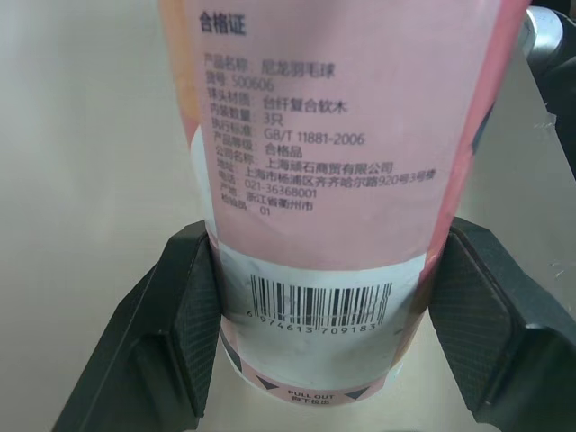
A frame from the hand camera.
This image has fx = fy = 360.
Need depth of the spot at pixel <530, 337> from the camera. A rough figure will do.

55mm

Distance of the spot at pixel <207, 169> from the lens? A rough figure will do.

61mm

40mm — is the spot at pixel <152, 274> closer than that to the camera? (Y/N)

N

Checking: how far is the spot at pixel <152, 274> from the spot at pixel <530, 337>? A rough figure will do.

65mm

Camera distance of the spot at pixel <284, 323>? A rough figure will do.

69mm

Please report the distance between the lens and the spot at pixel <431, 202>. A rough figure will do.

58mm

How far does the camera sit from the spot at pixel <390, 339>? A rough figure will do.

75mm

